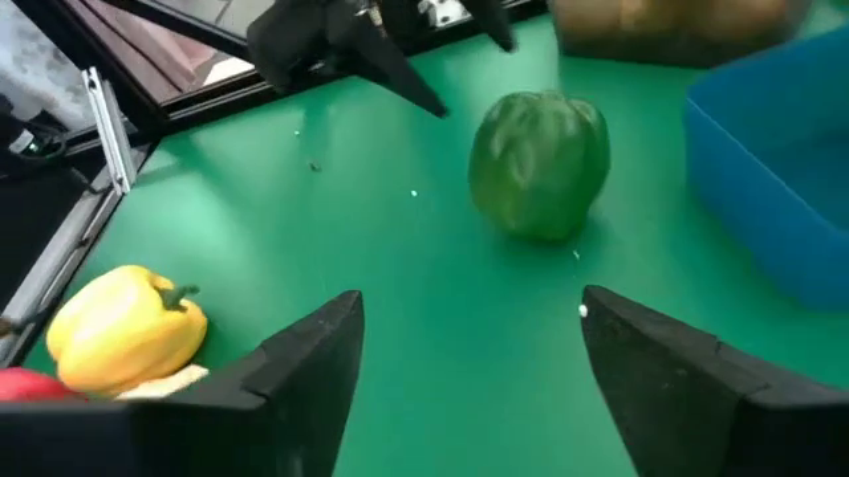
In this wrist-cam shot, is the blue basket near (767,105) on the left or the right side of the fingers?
Right.

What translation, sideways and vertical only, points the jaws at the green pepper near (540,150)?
Right 5.4 centimetres, up 1.7 centimetres.

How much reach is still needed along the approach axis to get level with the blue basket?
17.5 centimetres.

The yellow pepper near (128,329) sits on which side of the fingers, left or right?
Left.

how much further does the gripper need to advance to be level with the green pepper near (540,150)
14.4 centimetres.

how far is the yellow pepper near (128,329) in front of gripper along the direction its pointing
13.3 centimetres.

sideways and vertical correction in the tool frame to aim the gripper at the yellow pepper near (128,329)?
Left 19.6 centimetres, down 9.3 centimetres.

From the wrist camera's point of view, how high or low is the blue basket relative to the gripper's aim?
Up 3.9 centimetres.

